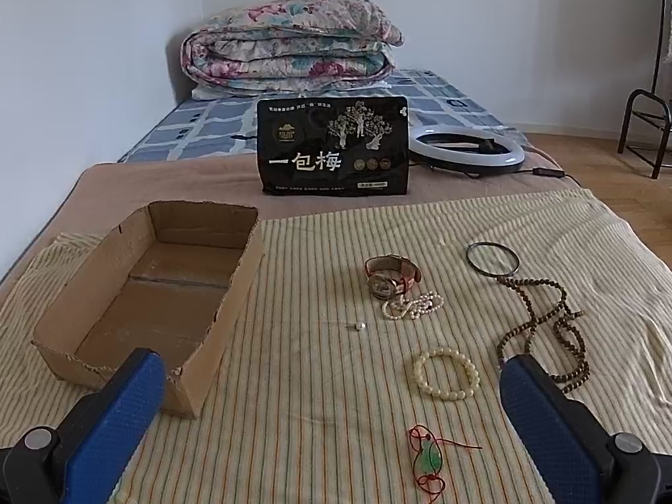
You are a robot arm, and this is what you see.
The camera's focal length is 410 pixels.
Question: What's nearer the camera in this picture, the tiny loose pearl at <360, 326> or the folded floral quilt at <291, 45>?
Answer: The tiny loose pearl.

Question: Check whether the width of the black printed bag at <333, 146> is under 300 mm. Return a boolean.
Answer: True

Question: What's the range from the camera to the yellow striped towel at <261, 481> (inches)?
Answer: 10.3 in.

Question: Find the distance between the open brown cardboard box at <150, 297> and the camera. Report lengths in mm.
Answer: 426 mm.

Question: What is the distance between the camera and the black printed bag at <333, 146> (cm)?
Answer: 61.4 cm.

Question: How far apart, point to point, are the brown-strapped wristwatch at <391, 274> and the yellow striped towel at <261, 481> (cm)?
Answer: 27.1 cm.

